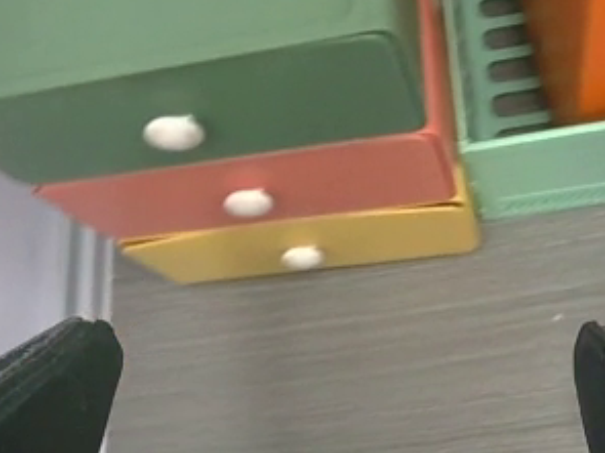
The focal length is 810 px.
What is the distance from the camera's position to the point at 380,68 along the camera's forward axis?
0.270 meters

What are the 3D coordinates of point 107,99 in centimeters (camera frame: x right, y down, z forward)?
(-6.9, -4.5, 29.5)

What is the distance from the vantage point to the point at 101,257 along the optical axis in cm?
53.7

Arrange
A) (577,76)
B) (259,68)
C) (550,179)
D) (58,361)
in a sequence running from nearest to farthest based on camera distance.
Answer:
1. (58,361)
2. (259,68)
3. (577,76)
4. (550,179)

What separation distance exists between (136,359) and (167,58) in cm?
26.4

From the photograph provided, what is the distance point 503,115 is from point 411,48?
0.203m

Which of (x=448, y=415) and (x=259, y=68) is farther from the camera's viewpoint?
(x=448, y=415)

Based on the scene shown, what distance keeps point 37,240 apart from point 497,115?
32.0 cm

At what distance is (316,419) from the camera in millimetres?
444

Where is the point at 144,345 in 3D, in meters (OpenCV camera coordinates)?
(-0.095, 0.072, 0.496)

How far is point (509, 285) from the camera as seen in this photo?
1.422 ft

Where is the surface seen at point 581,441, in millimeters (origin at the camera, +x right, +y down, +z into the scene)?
(140, 108, 394)

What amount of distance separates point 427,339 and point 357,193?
0.367 feet

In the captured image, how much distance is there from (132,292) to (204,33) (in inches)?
10.58

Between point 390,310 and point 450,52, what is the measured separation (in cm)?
14.7

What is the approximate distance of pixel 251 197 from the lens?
1.190ft

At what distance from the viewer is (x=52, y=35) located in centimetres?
30.1

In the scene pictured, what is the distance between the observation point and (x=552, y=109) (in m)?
0.445

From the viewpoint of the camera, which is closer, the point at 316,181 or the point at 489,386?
the point at 316,181

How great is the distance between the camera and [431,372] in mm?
432

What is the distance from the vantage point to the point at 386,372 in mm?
440

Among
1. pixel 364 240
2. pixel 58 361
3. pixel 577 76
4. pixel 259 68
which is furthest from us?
pixel 364 240

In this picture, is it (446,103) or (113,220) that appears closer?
(446,103)
